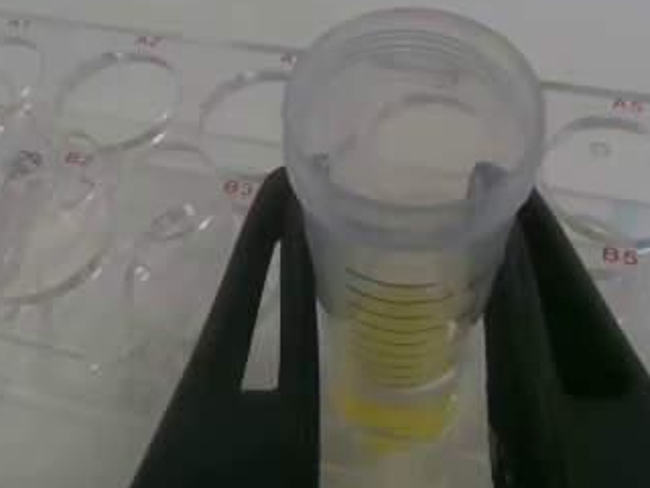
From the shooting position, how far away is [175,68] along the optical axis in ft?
0.821

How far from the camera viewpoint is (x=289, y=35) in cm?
25.4

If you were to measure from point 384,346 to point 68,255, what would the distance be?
0.126 metres

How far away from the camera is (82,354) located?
0.195 meters

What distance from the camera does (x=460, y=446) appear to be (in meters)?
0.172

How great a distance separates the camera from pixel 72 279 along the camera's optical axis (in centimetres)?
20.5

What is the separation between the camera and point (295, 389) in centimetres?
8.4

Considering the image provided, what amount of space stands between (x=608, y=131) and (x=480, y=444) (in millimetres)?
116

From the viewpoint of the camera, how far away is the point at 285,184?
0.398ft

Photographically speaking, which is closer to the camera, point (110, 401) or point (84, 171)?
point (110, 401)

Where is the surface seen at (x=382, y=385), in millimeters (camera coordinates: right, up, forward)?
(12, -29, 136)

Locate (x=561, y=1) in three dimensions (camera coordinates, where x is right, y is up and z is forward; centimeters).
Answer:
(9.3, 9.5, 25.1)

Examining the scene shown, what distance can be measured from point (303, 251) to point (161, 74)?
0.165 metres

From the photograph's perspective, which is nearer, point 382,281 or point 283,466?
point 283,466

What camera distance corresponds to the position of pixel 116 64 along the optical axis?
25.4 cm

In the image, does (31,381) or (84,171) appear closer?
(31,381)

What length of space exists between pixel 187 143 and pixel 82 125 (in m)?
0.043
